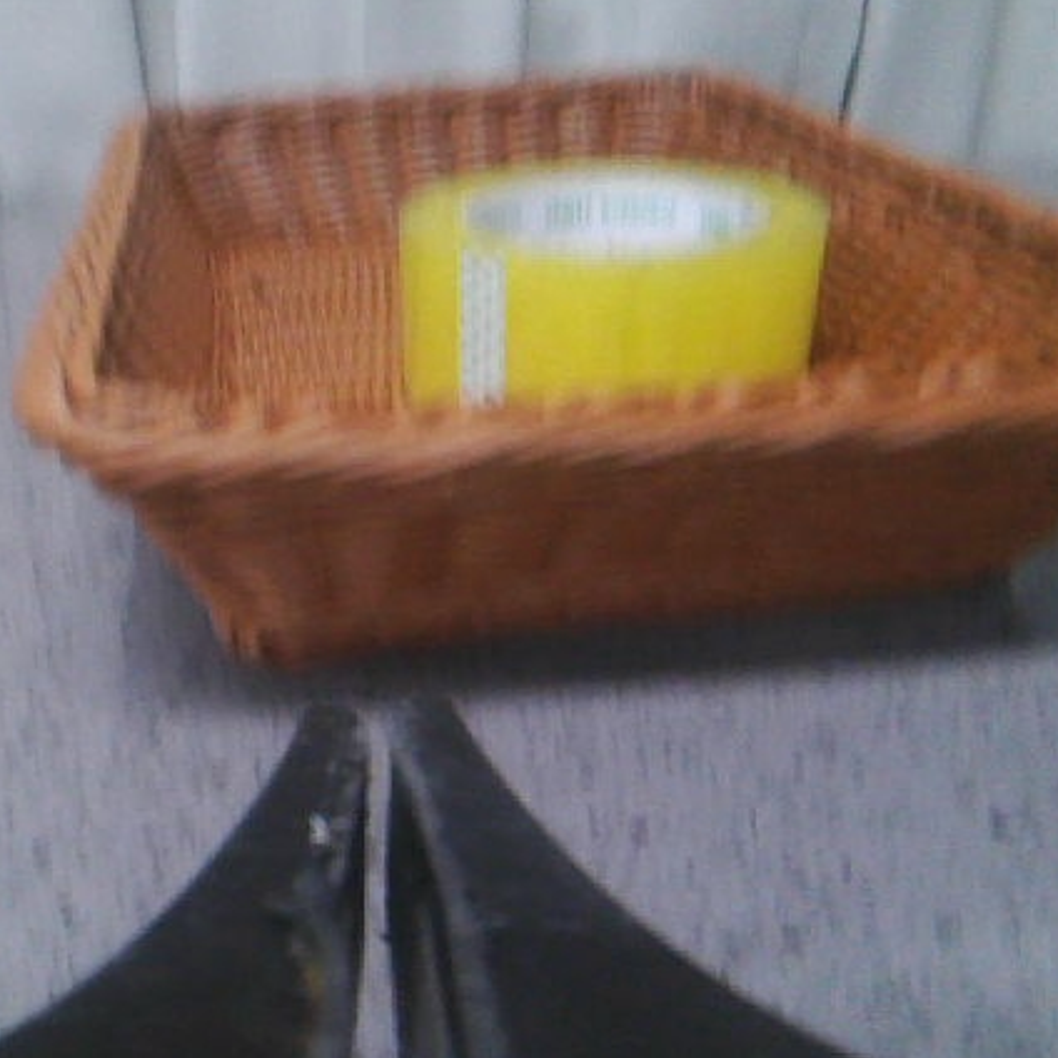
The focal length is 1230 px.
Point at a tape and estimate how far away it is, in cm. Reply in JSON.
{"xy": [615, 283], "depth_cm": 27.9}
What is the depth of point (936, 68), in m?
0.620
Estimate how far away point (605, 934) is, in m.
0.073
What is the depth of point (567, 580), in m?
0.237
